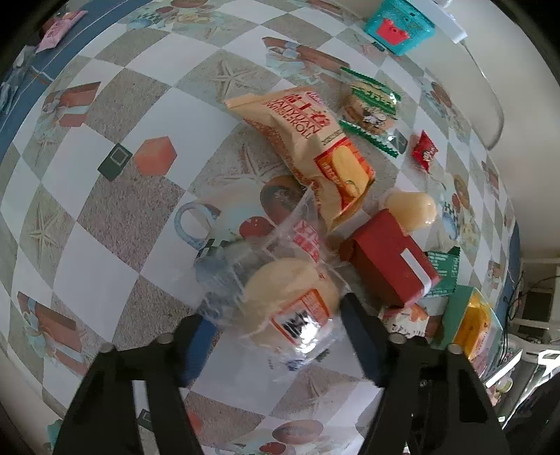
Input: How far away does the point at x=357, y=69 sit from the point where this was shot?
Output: 0.164 m
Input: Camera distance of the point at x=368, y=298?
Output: 0.157 m
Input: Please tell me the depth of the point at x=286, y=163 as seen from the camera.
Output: 0.131 m
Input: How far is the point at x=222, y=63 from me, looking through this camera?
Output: 0.129 m
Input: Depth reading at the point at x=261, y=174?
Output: 0.137 m
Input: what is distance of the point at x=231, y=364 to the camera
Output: 0.129 m
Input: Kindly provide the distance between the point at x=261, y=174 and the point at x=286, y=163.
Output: 0.018 m
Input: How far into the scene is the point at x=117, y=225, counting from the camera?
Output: 0.111 m
